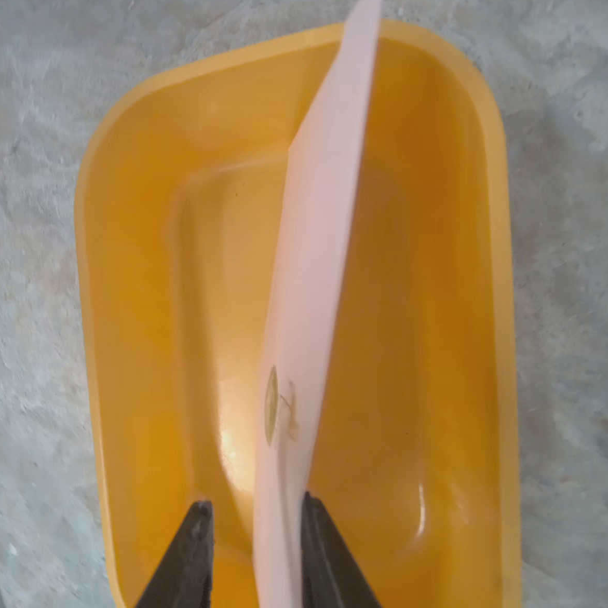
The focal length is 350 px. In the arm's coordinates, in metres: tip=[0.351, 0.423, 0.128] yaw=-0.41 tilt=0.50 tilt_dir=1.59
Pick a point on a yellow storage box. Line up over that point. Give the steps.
Yellow storage box: pixel (143, 255)
Going straight down, the gripper lands at: (299, 405)
Error right in the image ≈ -0.086 m
Error up in the image ≈ 0.080 m
Image right, in the arm's axes = (cos(yaw), sin(yaw)) = (cos(-0.41), sin(-0.41)) = (0.917, -0.399)
Image up, in the arm's axes = (-sin(yaw), cos(yaw)) = (0.399, 0.917)
Move = error right × image right + error up × image up = -0.086 × (0.917, -0.399) + 0.080 × (0.399, 0.917) = (-0.047, 0.108) m
New position = tip + move = (0.351, 0.423) + (-0.047, 0.108) = (0.304, 0.531) m
Length of the move = √((-0.047)² + 0.108²) = 0.118 m
Lined up before the move (within 0.02 m)? 0.118 ≥ 0.02, so no
